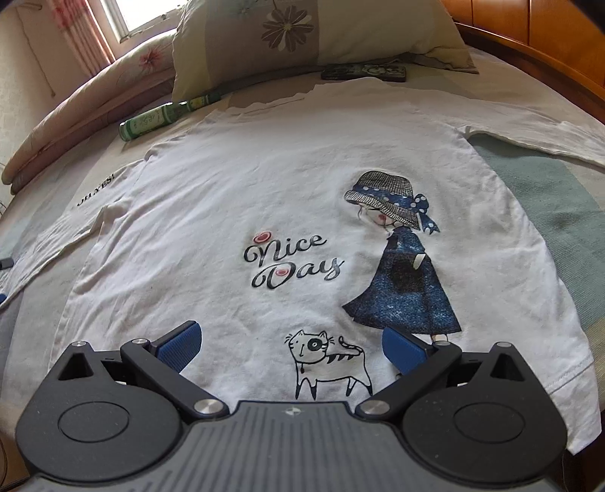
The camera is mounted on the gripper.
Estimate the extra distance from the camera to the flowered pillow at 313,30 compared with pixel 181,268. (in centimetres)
It's 18.2 centimeters farther away.
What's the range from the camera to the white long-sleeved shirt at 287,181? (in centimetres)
About 26.2 centimeters.
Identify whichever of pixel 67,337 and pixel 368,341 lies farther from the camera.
Pixel 67,337, it's more distant.
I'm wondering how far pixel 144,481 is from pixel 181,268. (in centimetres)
20.9 centimeters or so.
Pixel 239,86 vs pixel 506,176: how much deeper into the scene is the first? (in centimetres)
Roughly 30.7 centimeters farther from the camera.
